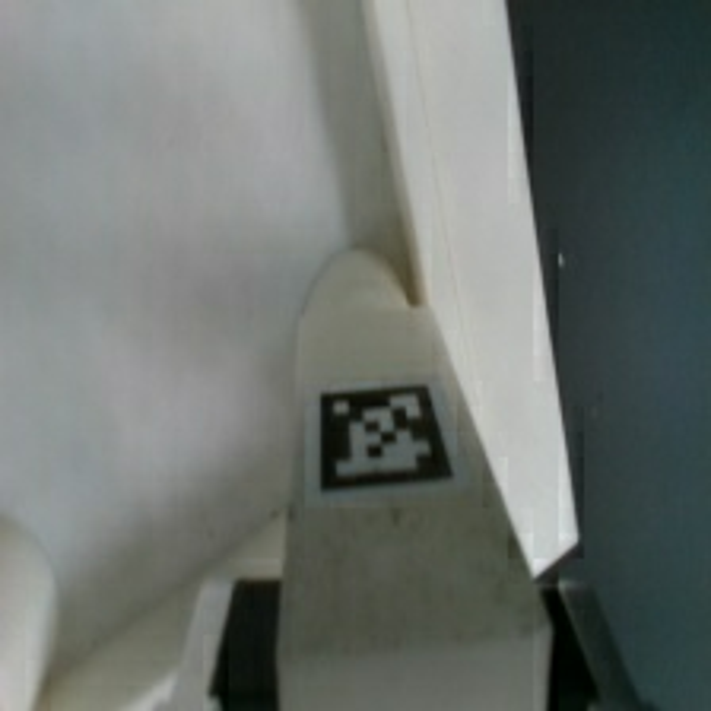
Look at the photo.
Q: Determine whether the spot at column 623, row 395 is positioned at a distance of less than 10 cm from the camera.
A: No.
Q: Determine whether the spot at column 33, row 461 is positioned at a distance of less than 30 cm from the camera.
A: Yes.
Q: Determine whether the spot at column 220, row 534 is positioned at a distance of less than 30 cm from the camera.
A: Yes.
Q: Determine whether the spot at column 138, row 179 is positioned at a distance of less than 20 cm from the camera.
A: Yes.
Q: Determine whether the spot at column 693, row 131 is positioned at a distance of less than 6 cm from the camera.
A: No.
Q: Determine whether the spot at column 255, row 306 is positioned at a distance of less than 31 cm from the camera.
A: Yes.
